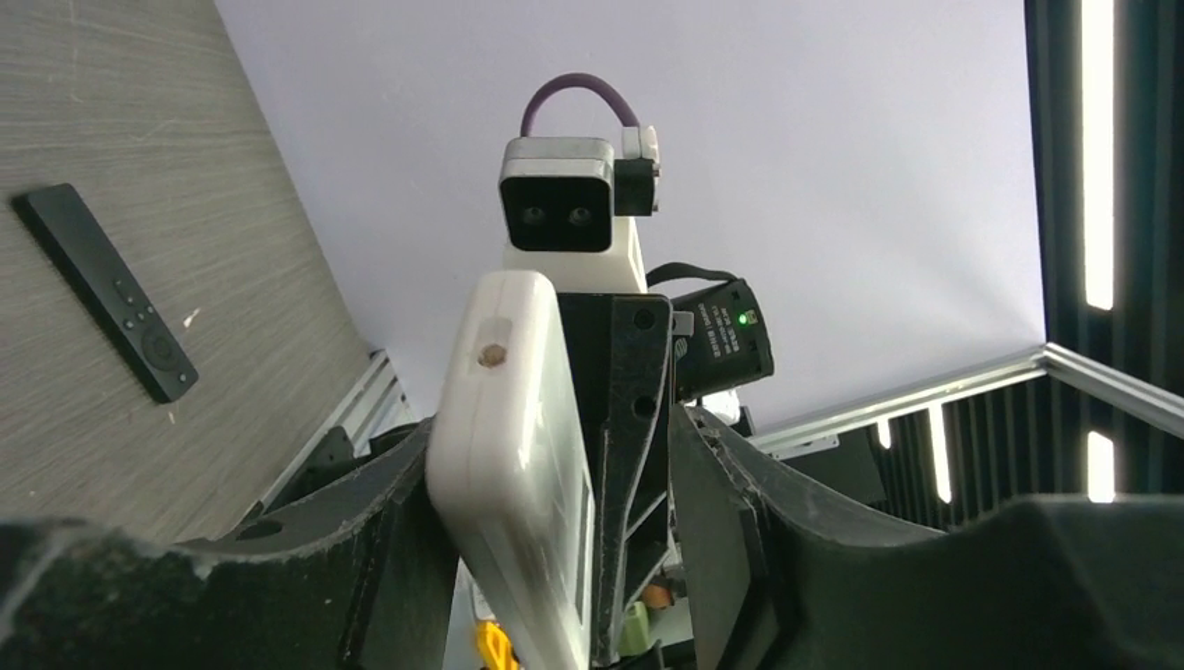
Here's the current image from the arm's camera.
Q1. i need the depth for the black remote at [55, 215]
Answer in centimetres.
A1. Depth: 36.4 cm.

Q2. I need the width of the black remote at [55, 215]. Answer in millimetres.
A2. I'd estimate 34 mm.

